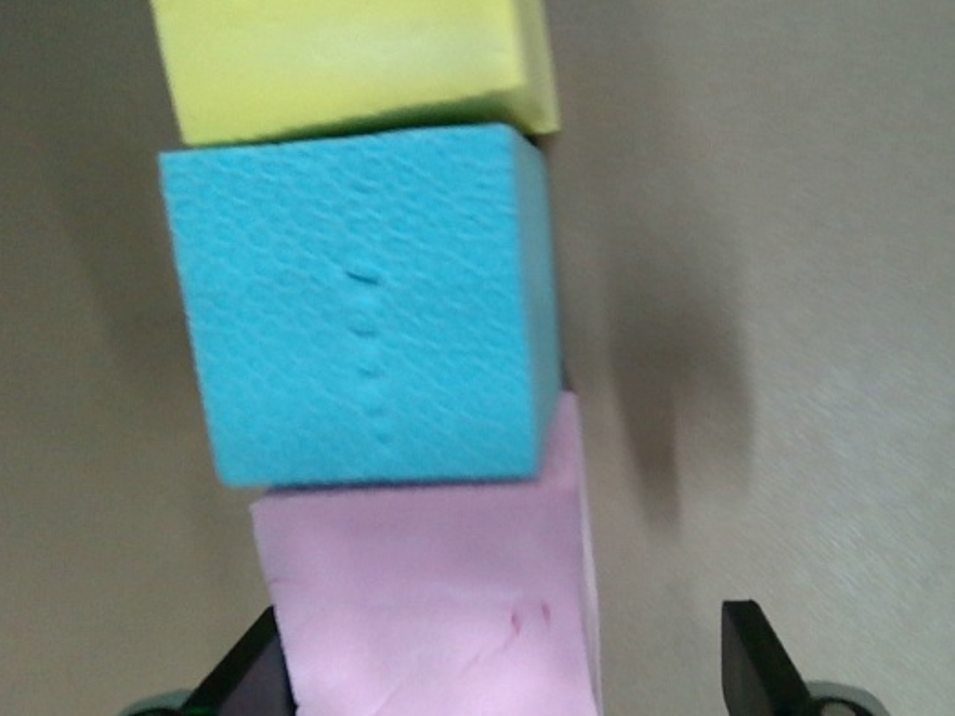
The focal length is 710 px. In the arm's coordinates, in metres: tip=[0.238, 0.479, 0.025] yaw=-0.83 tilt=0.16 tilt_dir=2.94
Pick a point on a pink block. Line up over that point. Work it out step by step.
Pink block: at (438, 614)
Going straight down, the gripper lands at: (515, 611)
Error right in the picture ≈ -0.008 m
Error up in the picture ≈ 0.018 m
Picture right, in the arm's axes = (cos(yaw), sin(yaw)) = (cos(-0.83), sin(-0.83)) = (0.675, -0.738)
Picture up, in the arm's axes = (-sin(yaw), cos(yaw)) = (0.738, 0.675)
Move = error right × picture right + error up × picture up = -0.008 × (0.675, -0.738) + 0.018 × (0.738, 0.675) = (0.008, 0.018) m
Goal = tip + move = (0.238, 0.479) + (0.008, 0.018) = (0.246, 0.497) m
Length of the move = √(0.008² + 0.018²) = 0.01970 m
Lined up already (within 0.02 m)? 0.01970 < 0.02, so yes
